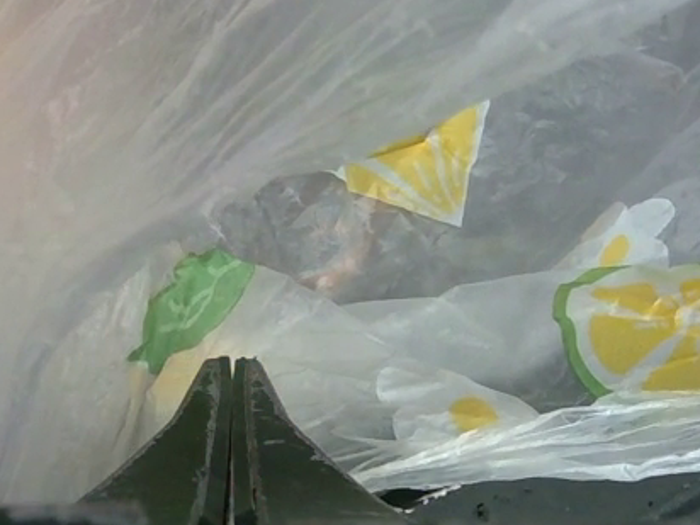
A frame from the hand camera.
The surface at <403, 182> lies at roughly 247 millimetres from the camera.
The range from the camera to the surface at <265, 201> is 228 millimetres.
The real-world distance between the surface at <403, 182> and the surface at <558, 192> is approximately 56 millimetres.
Relative to the camera, the surface at <342, 46> sits at a depth of 225 millimetres.
Comparing how far the surface at <332, 39> and the surface at <558, 192> are from the camera, the nearer is the surface at <332, 39>.
